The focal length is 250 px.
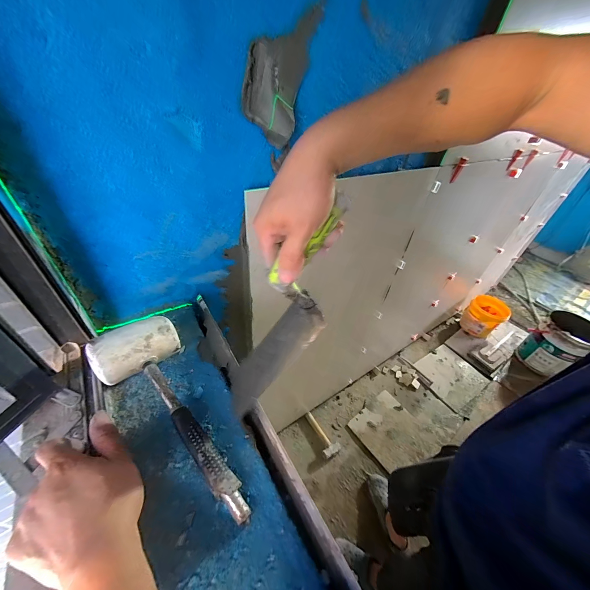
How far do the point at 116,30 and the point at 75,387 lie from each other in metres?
0.43

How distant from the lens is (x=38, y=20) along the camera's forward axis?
9.07 inches

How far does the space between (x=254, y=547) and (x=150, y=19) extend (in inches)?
22.03

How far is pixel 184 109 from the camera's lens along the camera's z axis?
0.33 meters

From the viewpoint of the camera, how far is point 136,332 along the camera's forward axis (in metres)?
0.34

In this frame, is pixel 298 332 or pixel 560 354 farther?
pixel 560 354

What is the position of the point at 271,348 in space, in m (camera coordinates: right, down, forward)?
(-0.031, 0.071, 0.329)

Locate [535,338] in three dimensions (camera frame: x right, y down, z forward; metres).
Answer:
(1.569, 0.284, 1.620)

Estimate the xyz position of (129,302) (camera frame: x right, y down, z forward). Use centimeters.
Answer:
(-29.1, 1.3, 43.8)

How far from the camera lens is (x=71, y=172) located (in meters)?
0.30

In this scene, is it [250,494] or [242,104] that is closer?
[250,494]

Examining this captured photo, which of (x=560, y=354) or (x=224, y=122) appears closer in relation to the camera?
(x=224, y=122)

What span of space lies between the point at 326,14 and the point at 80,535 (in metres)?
0.65

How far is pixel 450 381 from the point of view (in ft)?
5.15

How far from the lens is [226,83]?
336 mm

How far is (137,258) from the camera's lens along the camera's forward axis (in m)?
0.41

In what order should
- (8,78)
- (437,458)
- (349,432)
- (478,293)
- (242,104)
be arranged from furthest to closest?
(478,293), (349,432), (437,458), (242,104), (8,78)

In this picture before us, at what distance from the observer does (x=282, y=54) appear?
34.5 cm

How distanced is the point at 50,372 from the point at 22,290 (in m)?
0.12

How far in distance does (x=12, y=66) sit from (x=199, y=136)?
0.586 ft

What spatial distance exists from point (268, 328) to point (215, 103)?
0.45 m

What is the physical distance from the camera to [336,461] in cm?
119.2

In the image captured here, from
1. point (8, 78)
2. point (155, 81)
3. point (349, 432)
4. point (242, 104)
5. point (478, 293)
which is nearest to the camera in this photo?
point (8, 78)
